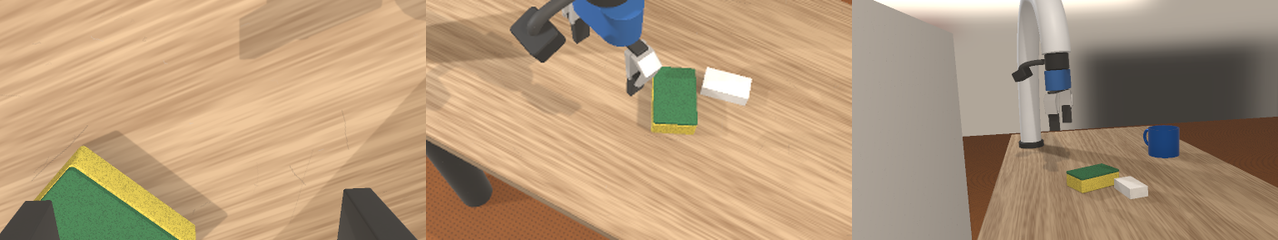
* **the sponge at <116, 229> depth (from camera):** 10 inches
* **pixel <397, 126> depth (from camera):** 11 inches
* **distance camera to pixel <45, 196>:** 10 inches
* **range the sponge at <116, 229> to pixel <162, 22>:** 5 inches
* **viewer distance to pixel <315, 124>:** 11 inches
